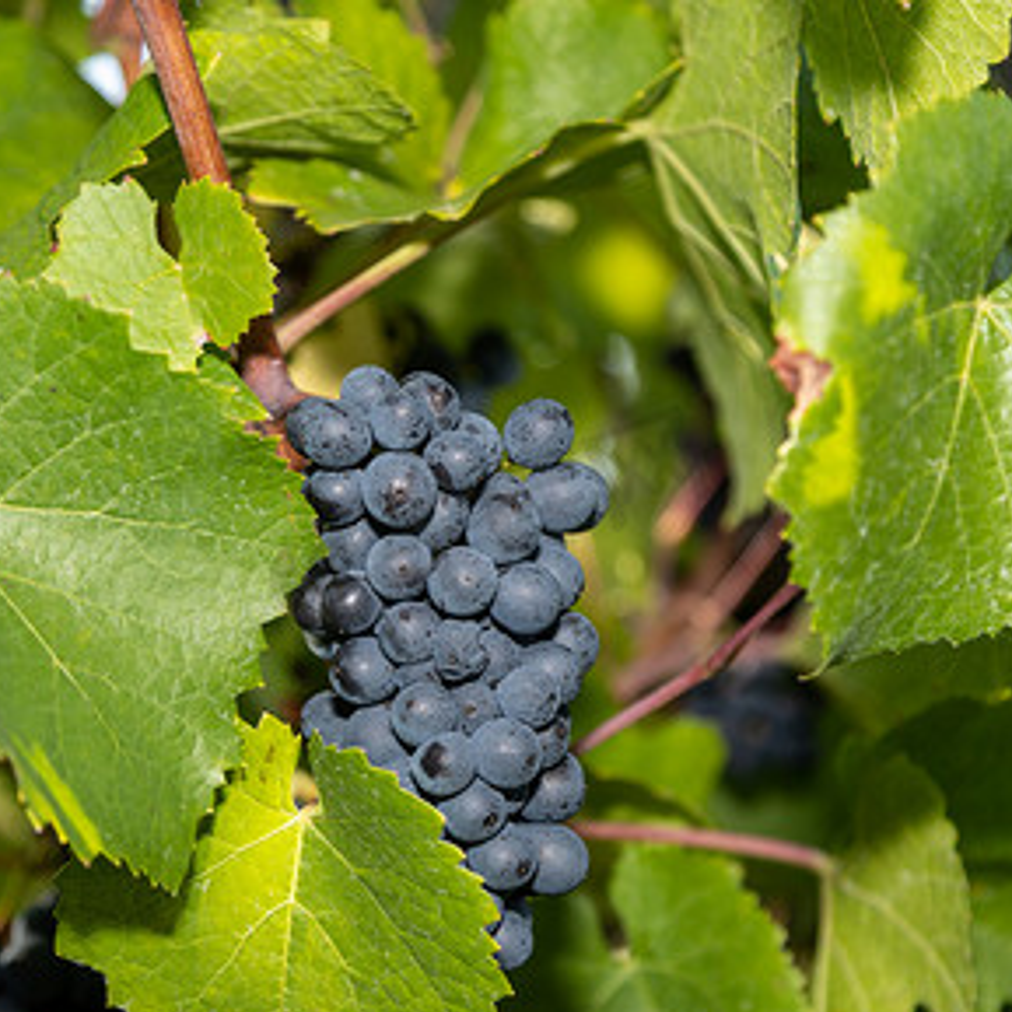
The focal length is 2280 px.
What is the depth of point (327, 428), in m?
0.46
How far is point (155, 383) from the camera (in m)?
0.44
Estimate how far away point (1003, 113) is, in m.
0.44
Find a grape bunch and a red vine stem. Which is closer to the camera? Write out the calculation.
Grape bunch: pixel (456, 618), depth ≈ 46.3 cm
Red vine stem: pixel (709, 842), depth ≈ 55.9 cm
Compare the depths: 46.3 < 55.9
Closer to the camera: grape bunch
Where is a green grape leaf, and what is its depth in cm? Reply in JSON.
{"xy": [89, 551], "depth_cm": 43.9}
